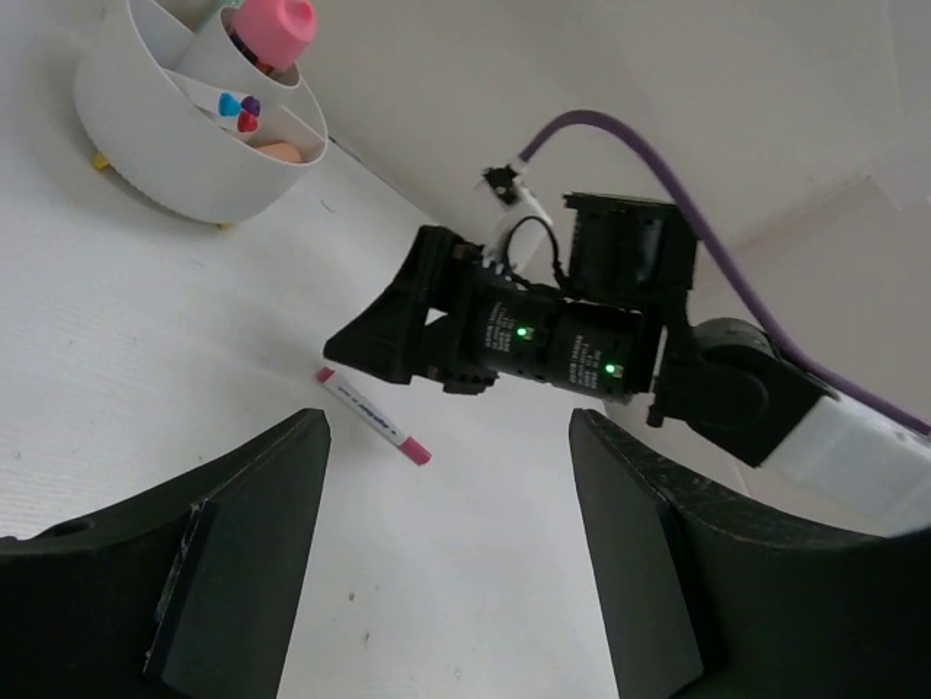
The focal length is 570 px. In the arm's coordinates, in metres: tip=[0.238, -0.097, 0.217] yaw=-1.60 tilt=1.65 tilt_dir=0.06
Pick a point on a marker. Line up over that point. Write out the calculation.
Marker: pixel (328, 377)
Where the gripper would land: (82, 628)
Offset right in the picture ≈ 0.088 m
Offset up in the picture ≈ 0.215 m
Picture right, in the arm's axes = (cos(yaw), sin(yaw)) = (cos(-1.60), sin(-1.60)) = (-0.029, -1.000)
Picture up, in the arm's axes = (-sin(yaw), cos(yaw)) = (1.000, -0.029)
Move = offset right × picture right + offset up × picture up = 0.088 × (-0.029, -1.000) + 0.215 × (1.000, -0.029) = (0.212, -0.094) m
Goal = tip + move = (0.238, -0.097) + (0.212, -0.094) = (0.450, -0.191) m
Distance to move = √(0.212² + (-0.094)²) = 0.232 m
Lined up to begin with (within 0.02 m)? 0.232 ≥ 0.02, so no
